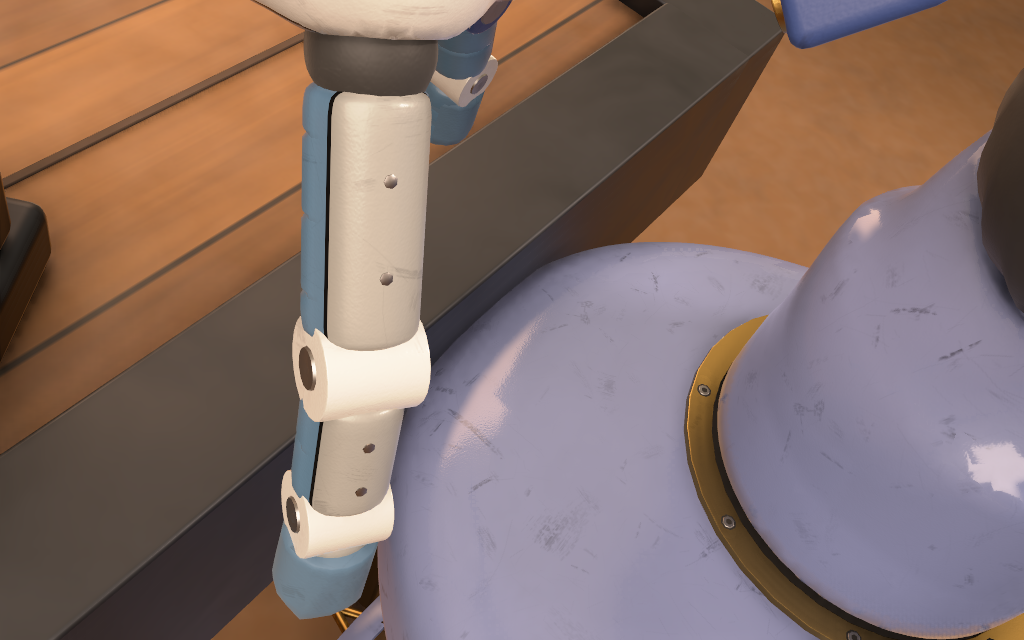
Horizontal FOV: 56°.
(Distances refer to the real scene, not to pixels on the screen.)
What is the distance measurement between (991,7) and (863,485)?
2.559 meters

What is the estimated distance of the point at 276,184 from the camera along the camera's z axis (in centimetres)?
39.4

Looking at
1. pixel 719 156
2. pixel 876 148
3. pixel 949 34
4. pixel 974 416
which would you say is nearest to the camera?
pixel 974 416

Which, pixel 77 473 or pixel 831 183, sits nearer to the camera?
pixel 77 473

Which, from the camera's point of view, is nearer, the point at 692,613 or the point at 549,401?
the point at 692,613

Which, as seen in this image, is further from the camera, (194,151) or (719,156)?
(719,156)

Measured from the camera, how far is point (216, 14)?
446 mm

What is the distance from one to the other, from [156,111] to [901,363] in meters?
0.302

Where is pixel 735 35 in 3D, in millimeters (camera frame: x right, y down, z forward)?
(121, -155, 524)

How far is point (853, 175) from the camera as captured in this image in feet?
6.122

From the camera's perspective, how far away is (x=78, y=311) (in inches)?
13.19

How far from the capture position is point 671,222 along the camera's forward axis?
5.406 feet

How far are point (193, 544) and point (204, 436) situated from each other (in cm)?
3.3

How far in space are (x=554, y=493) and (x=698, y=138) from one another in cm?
27.1

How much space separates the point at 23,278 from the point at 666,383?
23.8cm

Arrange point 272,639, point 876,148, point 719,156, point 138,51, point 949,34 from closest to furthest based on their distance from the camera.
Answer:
point 138,51
point 272,639
point 719,156
point 876,148
point 949,34

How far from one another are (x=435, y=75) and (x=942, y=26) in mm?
2403

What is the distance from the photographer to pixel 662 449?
36.9 cm

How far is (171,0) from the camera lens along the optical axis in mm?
443

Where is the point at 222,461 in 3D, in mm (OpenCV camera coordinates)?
(-90, 44, 300)

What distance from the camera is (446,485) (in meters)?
0.345

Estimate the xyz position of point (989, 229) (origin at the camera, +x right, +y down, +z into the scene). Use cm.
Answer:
(13.5, -2.6, 27.3)

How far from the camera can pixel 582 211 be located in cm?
43.0
